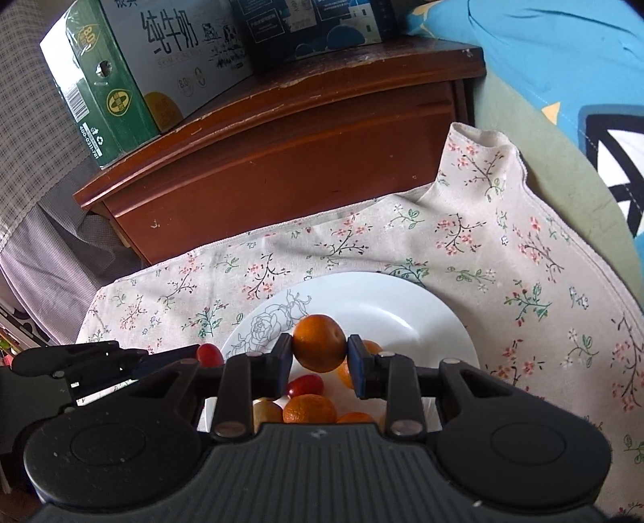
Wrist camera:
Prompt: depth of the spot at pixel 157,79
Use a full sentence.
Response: The spot at pixel 157,79 has a depth from the camera of 0.231m.

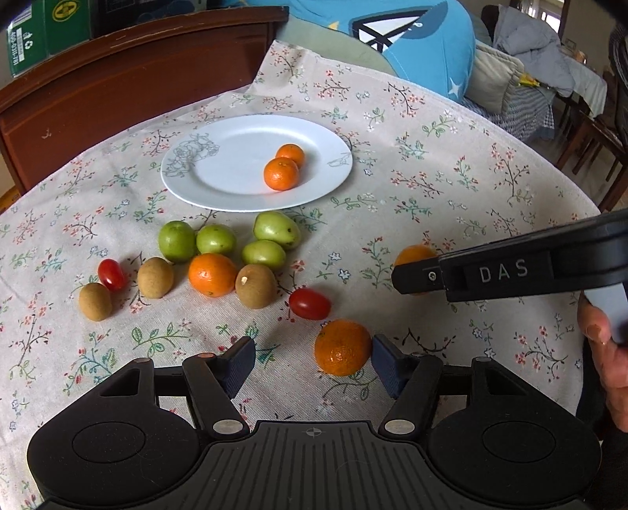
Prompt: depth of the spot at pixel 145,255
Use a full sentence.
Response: The spot at pixel 145,255 has a depth from the camera of 0.211m.

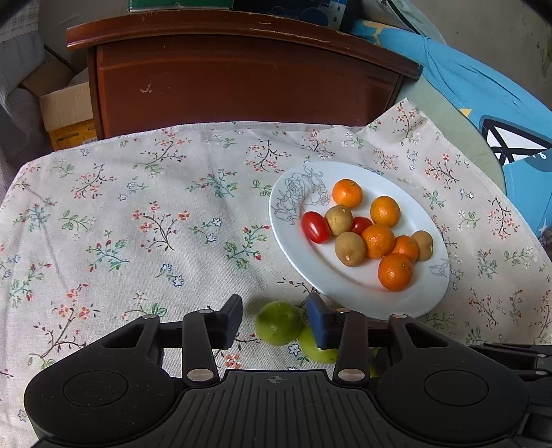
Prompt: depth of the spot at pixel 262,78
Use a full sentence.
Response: The spot at pixel 262,78 has a depth from the camera of 0.281m.

